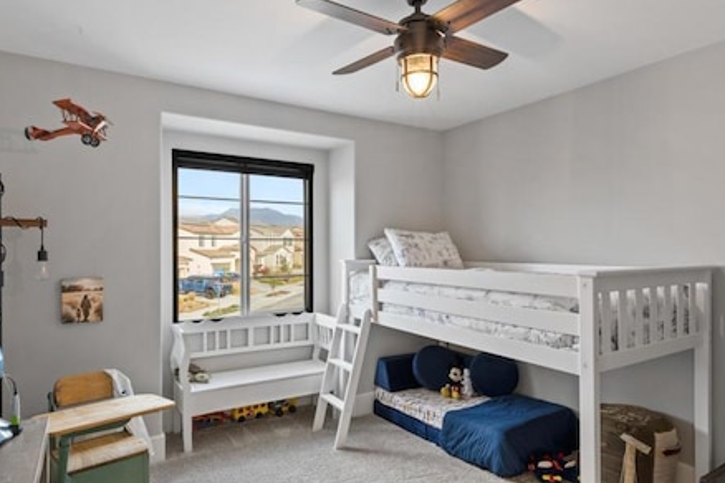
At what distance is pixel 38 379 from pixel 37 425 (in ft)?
5.24

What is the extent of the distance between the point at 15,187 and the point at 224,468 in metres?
2.13

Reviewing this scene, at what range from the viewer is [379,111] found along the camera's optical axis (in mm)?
3996

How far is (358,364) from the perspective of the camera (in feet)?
11.5

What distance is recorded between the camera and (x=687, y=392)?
2.79 m

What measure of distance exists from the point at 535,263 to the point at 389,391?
1573 millimetres

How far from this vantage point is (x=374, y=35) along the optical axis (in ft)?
8.54

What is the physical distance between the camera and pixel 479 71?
3124mm

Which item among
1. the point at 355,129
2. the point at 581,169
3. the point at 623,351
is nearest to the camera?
the point at 623,351

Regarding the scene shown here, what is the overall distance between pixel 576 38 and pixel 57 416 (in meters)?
3.34

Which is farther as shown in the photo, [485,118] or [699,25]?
[485,118]

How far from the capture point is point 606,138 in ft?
10.7

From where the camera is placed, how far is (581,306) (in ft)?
7.10

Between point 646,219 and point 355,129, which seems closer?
point 646,219

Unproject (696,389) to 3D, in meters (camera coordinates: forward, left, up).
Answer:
(2.69, -1.87, -0.83)

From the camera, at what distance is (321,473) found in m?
2.97

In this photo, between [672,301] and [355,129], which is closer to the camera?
[672,301]

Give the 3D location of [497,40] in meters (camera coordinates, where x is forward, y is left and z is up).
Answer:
(2.67, -0.74, 1.10)

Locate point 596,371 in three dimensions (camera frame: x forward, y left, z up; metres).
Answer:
(2.13, -1.04, -0.58)

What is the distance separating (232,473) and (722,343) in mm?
2969

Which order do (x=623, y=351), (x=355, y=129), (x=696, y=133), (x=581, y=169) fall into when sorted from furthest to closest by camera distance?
(x=355, y=129) → (x=581, y=169) → (x=696, y=133) → (x=623, y=351)

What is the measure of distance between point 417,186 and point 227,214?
175 centimetres

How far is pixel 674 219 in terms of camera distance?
9.53ft
